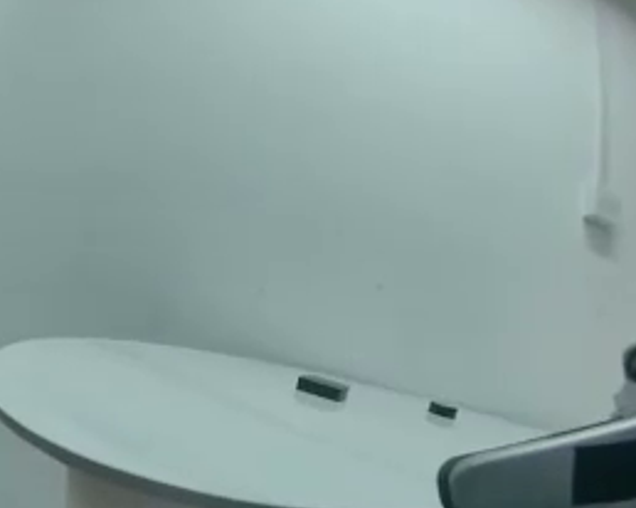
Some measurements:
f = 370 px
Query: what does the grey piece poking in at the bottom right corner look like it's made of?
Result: It looks like metal or hard plastic, with a smooth grey face and a dark edge.
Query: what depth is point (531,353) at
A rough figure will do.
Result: 0.82m
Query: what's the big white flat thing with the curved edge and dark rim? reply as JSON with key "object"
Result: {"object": "table"}
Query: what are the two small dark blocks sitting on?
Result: They're both on the white tabletop, near its far edge by the wall.
